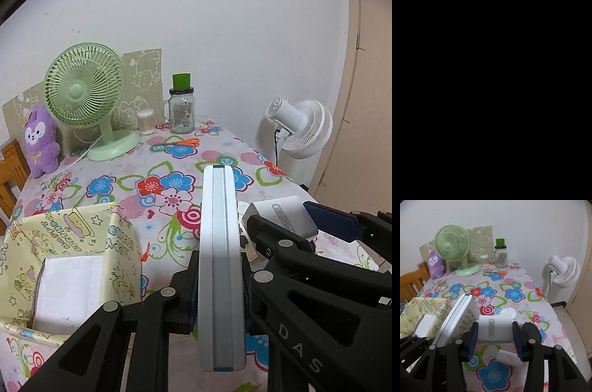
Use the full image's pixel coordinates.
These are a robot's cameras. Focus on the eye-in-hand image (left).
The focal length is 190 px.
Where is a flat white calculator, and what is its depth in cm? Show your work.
Location: (221, 269)
Opposite edges: (198, 269), (241, 267)
Span in the image = sqrt((241 - 198)^2 + (269 - 267)^2) = 43 px
Real span ≈ 2.0 cm
Distance = focal length * real span / span in the image = 190 * 2.0 / 43 = 8.8 cm
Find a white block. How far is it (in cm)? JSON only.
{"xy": [67, 287], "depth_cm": 18.7}
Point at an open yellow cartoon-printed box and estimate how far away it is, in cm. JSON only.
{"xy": [117, 235], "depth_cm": 16.5}
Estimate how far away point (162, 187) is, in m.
0.357
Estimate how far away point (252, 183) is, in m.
0.375
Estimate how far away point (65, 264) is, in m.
0.209
